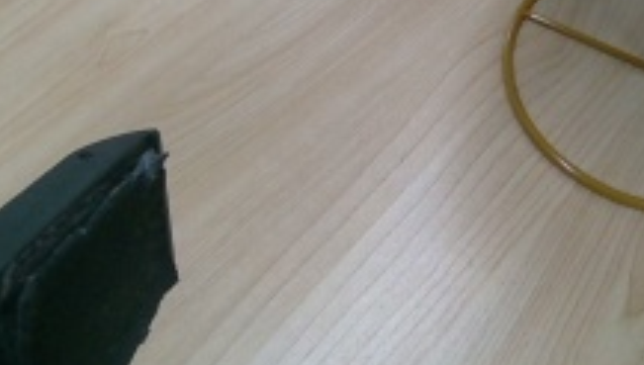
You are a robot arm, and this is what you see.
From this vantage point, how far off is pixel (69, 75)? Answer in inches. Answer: About 14 in from the camera.
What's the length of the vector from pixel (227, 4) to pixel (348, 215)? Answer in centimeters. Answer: Roughly 15 cm in a straight line.
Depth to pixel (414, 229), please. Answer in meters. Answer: Depth: 0.29 m.
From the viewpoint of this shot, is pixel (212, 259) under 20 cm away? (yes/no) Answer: no
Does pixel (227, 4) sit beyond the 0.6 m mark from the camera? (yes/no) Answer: no
